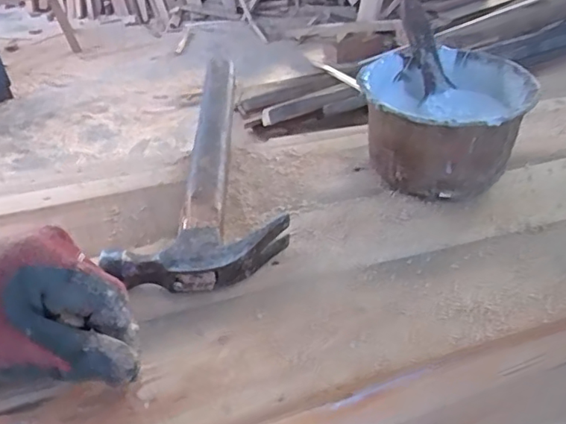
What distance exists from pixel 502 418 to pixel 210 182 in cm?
28.2

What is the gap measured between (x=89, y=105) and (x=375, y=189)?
249.8 cm

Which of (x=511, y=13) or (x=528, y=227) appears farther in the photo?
(x=511, y=13)

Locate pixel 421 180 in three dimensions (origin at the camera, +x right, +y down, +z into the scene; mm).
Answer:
(112, -25, 459)

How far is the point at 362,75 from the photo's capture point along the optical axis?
471 mm

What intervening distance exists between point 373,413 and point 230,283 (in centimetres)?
12.6

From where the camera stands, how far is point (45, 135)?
2.62 m

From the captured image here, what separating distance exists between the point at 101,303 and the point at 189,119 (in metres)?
2.35

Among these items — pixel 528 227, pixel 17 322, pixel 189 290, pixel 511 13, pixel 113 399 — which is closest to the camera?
pixel 17 322

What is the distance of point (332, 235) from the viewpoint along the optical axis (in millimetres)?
440

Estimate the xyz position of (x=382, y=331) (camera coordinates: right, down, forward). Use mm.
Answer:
(63, 76, 361)

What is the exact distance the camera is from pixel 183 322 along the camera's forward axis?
0.36m

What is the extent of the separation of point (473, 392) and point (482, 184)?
0.17m

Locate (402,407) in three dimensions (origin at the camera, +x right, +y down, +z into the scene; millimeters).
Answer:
(76, 124, 361)

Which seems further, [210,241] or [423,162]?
[423,162]

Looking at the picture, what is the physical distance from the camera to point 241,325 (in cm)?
36.2

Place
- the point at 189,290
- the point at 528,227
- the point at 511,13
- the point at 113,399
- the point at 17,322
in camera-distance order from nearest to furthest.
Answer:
the point at 17,322, the point at 113,399, the point at 189,290, the point at 528,227, the point at 511,13

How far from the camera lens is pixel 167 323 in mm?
365

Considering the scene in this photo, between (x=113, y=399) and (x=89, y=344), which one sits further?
(x=113, y=399)

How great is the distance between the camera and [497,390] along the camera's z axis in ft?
1.29

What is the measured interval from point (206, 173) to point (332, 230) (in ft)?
0.37

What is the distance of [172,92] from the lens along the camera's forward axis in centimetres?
274.8

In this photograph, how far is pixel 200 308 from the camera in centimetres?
37.3
